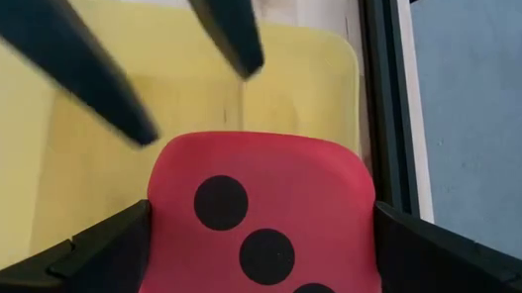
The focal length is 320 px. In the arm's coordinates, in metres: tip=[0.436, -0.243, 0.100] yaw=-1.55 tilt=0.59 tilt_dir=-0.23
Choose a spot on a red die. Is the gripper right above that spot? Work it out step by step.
Red die: pixel (260, 246)
Where the gripper would land: (262, 213)
Offset right in the image ~ -0.002 m
Offset up in the image ~ -0.011 m
Image right, in the arm's axes = (cos(yaw), sin(yaw)) = (cos(-1.55), sin(-1.55)) = (0.021, -1.000)
Image up, in the arm's axes = (-sin(yaw), cos(yaw)) = (1.000, 0.021)
Move = offset right * image right + offset up * image up = -0.002 * (0.021, -1.000) + (-0.011) * (1.000, 0.021) = (-0.011, 0.002) m
New position = tip + move = (0.436, -0.243) + (-0.011, 0.002) = (0.425, -0.241) m
Length of the move = sqrt((-0.011)**2 + 0.002**2) = 0.011 m
Lined up (within 0.02 m)? 0.011 < 0.02, so yes
